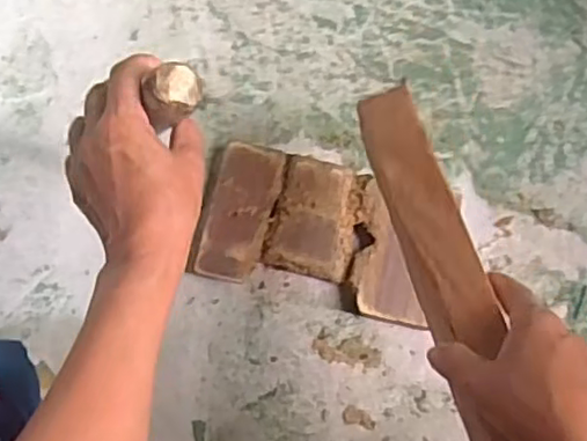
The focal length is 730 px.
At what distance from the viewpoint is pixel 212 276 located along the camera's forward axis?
63.1 centimetres

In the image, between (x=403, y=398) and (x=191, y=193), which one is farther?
(x=403, y=398)

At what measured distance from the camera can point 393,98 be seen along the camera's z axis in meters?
0.532

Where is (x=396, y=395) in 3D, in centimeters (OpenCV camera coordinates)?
(9.0, 15.4, 64.1)

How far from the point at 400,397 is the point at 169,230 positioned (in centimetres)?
32.5

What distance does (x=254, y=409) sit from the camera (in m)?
0.624

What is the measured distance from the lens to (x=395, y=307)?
636 millimetres

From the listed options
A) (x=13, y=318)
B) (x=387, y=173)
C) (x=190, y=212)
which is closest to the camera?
(x=190, y=212)

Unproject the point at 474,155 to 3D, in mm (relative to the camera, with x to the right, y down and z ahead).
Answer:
(167, -60, 694)

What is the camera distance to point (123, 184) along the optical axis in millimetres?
406

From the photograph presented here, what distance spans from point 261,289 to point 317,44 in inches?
9.32

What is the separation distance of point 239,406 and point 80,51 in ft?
1.153

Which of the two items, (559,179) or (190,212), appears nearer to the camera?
(190,212)

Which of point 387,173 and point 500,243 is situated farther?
point 500,243

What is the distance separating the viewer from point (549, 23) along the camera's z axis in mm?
722

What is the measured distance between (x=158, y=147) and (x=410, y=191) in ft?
0.579

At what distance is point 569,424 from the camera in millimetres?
358

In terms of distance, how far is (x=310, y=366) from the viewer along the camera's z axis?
2.088 feet

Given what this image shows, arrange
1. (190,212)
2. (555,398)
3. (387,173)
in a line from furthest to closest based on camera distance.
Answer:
(387,173)
(190,212)
(555,398)

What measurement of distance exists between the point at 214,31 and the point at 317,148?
145 mm

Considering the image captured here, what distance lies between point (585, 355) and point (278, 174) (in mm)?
322

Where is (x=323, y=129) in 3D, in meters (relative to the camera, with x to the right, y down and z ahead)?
(0.027, -0.084, 0.683)

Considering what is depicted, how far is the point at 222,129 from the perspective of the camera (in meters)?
0.670
